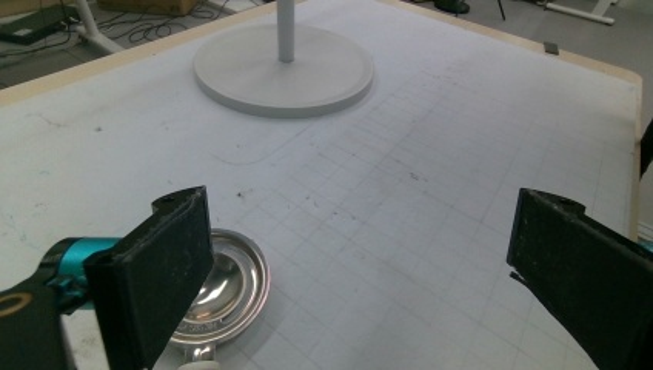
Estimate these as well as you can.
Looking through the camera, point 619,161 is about 0.332m away.
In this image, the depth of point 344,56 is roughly 0.412m.
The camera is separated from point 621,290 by 0.062m.
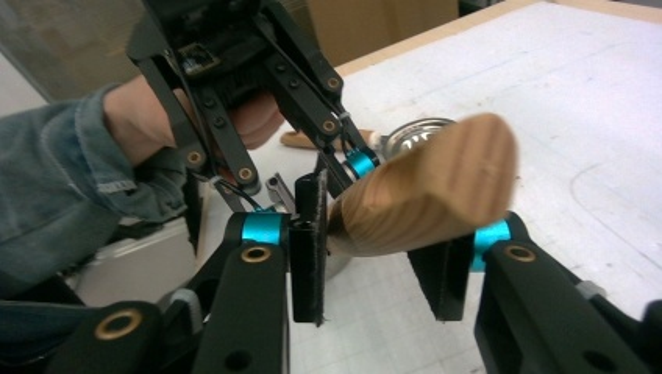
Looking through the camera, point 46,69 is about 2.177m away.
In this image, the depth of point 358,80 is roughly 0.472m.
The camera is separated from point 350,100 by 0.434m.
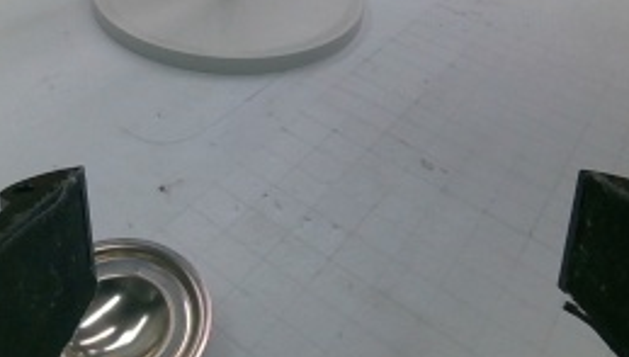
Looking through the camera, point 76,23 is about 0.359m away.
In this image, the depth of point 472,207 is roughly 0.286m.
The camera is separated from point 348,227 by 0.265m.
